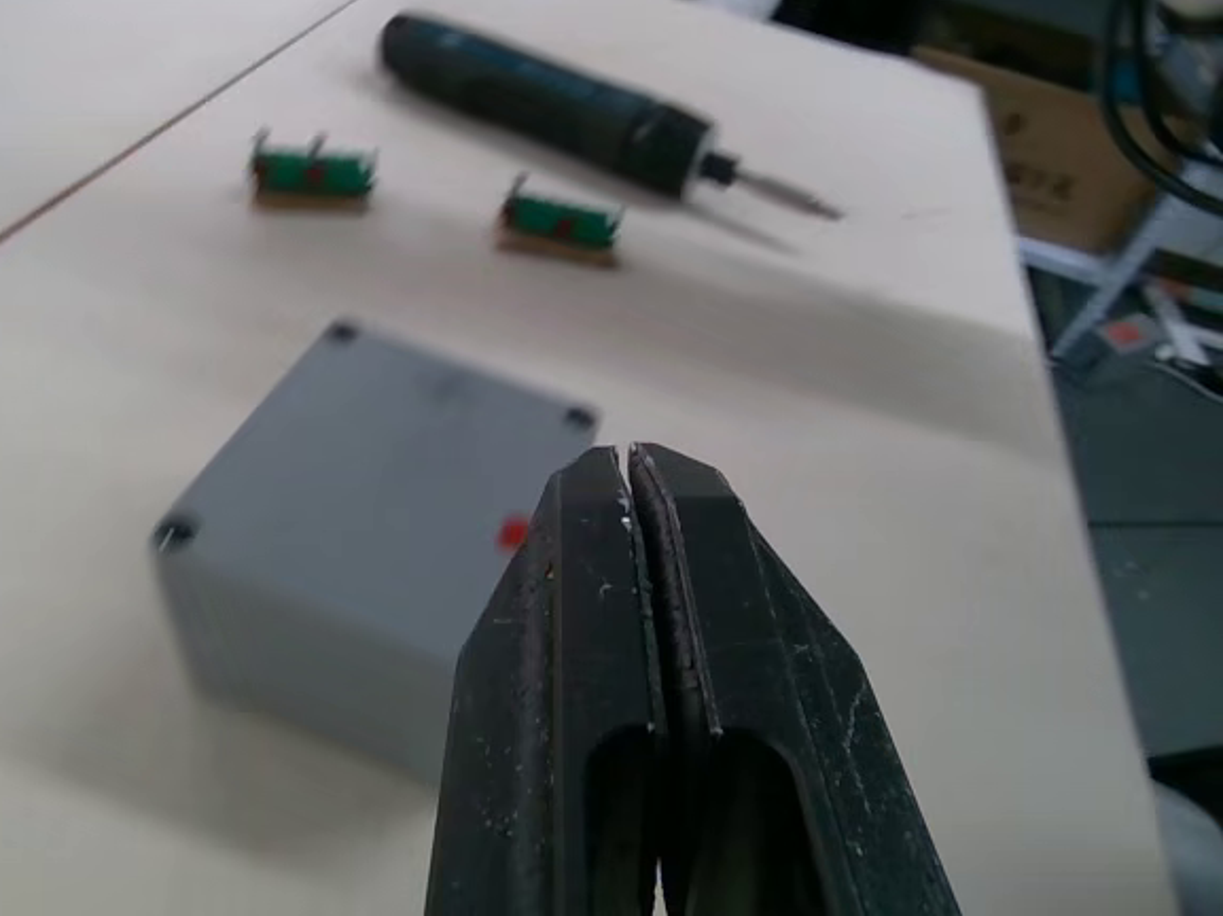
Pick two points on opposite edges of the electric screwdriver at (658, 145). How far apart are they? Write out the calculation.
Physical size: about 23.3 cm
Edges: (381, 35), (838, 217)
Apparent size = sqrt((838 - 381)^2 + (217 - 35)^2) = 492 px
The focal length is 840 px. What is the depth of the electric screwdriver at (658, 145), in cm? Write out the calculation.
Distance = focal length * physical size / apparent size = 840 * 23.3 / 492 = 39.8 cm
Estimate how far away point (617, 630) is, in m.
0.06
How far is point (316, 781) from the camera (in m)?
0.18
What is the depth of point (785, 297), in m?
0.34
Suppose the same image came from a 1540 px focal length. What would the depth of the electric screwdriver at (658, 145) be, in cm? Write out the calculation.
Distance = focal length * physical size / apparent size = 1540 * 23.3 / 492 = 72.9 cm
